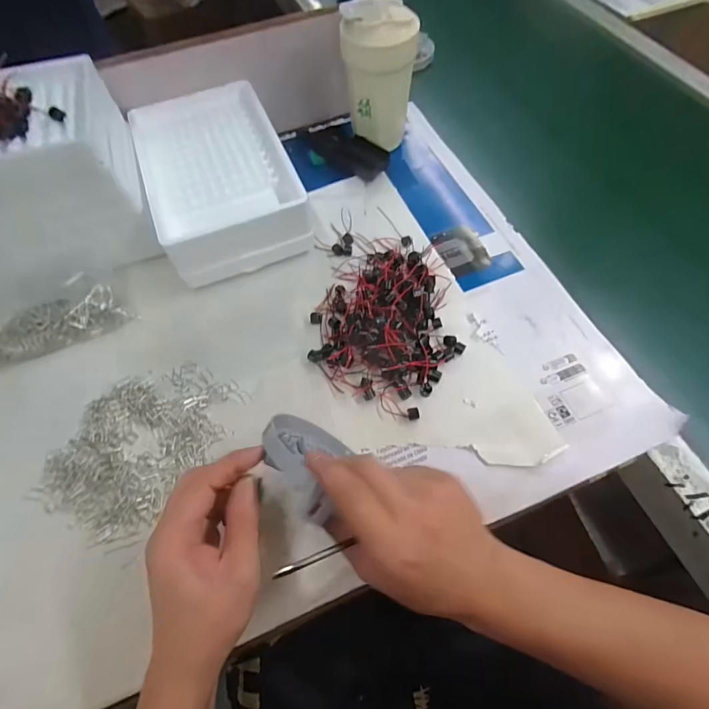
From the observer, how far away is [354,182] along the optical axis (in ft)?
1.785

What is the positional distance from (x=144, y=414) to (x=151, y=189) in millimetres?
245

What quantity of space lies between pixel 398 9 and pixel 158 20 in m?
1.737

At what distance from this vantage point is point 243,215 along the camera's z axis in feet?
1.432

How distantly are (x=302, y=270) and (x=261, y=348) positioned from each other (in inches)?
4.23

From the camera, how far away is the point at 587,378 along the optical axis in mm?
402

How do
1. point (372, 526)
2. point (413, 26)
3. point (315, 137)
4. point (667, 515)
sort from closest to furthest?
1. point (372, 526)
2. point (667, 515)
3. point (413, 26)
4. point (315, 137)

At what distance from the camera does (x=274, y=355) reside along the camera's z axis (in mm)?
437

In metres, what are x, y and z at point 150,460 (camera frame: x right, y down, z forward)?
(-0.191, 0.099, 0.384)

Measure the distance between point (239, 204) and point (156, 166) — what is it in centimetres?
11.8

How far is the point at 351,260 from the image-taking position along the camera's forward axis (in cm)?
48.1

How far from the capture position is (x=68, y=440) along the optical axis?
1.299ft

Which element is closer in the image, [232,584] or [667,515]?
[232,584]

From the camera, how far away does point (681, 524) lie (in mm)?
361

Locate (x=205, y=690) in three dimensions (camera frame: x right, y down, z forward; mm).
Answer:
(-89, 201, 245)

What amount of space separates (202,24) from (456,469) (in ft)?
6.773

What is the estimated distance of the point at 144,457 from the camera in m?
0.385

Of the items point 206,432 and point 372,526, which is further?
point 206,432

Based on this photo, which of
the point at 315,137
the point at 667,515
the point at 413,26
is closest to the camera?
the point at 667,515

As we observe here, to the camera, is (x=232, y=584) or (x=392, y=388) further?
(x=392, y=388)

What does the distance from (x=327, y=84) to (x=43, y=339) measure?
48.1 centimetres

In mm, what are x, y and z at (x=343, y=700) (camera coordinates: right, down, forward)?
(-10, 327, 388)

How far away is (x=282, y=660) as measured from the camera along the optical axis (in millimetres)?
411
